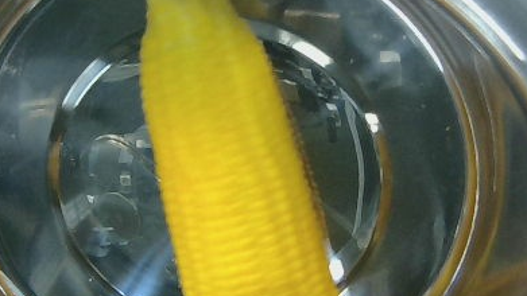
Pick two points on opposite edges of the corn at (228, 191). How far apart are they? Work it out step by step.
Physical size ≈ 4.5 cm
Opposite edges: (165, 206), (306, 174)
Size in the image = √((306 - 165)² + (206 - 174)²) = 145 px
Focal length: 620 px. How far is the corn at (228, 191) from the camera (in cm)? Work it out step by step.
Distance from the camera = focal length × physical size / size in the image = 620 × 4.5 / 145 = 19.2 cm
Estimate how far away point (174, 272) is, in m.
0.26
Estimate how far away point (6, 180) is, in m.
0.24
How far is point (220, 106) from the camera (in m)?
0.18
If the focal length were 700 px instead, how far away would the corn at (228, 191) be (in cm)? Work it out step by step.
Distance from the camera = focal length × physical size / size in the image = 700 × 4.5 / 145 = 21.7 cm
